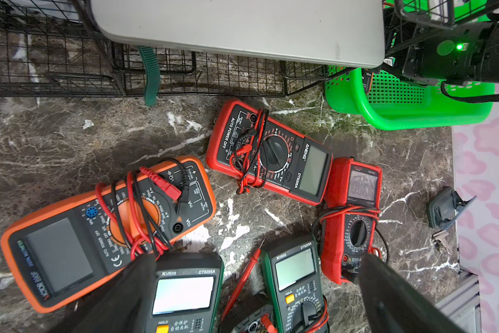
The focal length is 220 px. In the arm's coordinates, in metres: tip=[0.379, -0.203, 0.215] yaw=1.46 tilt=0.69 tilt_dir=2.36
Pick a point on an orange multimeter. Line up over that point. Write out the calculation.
Orange multimeter: at (66, 250)
Where the gripper would land: (191, 200)
Gap right in the image: about -0.107 m
Gap up in the image: about -0.033 m
Image right, in the arm's axes = (cos(yaw), sin(yaw)) = (cos(1.46), sin(1.46)) = (0.111, 0.994)
Image up, in the arm's axes = (-sin(yaw), cos(yaw)) = (-0.994, 0.111)
Move = gap right * image right + gap up * image up = -0.107 * (0.111, 0.994) + (-0.033) * (-0.994, 0.111) = (0.021, -0.110) m
New position = tip + move = (0.379, -0.203) + (0.021, -0.110) = (0.400, -0.313) m
Distance to move = sqrt(0.021^2 + (-0.110)^2) = 0.112 m
Lined up before moving (within 0.02 m)? 0.112 >= 0.02, so no
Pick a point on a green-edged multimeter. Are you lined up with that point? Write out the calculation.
Green-edged multimeter: at (291, 263)
Where the gripper would land: (191, 200)
Gap right in the image: about 0.140 m
Gap up in the image: about -0.098 m
Image right, in the arm's axes = (cos(yaw), sin(yaw)) = (cos(1.46), sin(1.46)) = (0.111, 0.994)
Image up, in the arm's axes = (-sin(yaw), cos(yaw)) = (-0.994, 0.111)
Move = gap right * image right + gap up * image up = 0.140 * (0.111, 0.994) + (-0.098) * (-0.994, 0.111) = (0.113, 0.128) m
New position = tip + move = (0.379, -0.203) + (0.113, 0.128) = (0.492, -0.075) m
Distance to move = sqrt(0.113^2 + 0.128^2) = 0.171 m
Lined up (within 0.02 m)? 0.171 >= 0.02, so no
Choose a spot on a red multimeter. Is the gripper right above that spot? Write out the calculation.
Red multimeter: at (254, 146)
Where the gripper would land: (191, 200)
Gap right in the image: about 0.075 m
Gap up in the image: about 0.056 m
Image right, in the arm's axes = (cos(yaw), sin(yaw)) = (cos(1.46), sin(1.46)) = (0.111, 0.994)
Image up, in the arm's axes = (-sin(yaw), cos(yaw)) = (-0.994, 0.111)
Move = gap right * image right + gap up * image up = 0.075 * (0.111, 0.994) + 0.056 * (-0.994, 0.111) = (-0.047, 0.081) m
New position = tip + move = (0.379, -0.203) + (-0.047, 0.081) = (0.332, -0.122) m
Distance to move = sqrt((-0.047)^2 + 0.081^2) = 0.094 m
Lined up (within 0.02 m)? 0.094 >= 0.02, so no
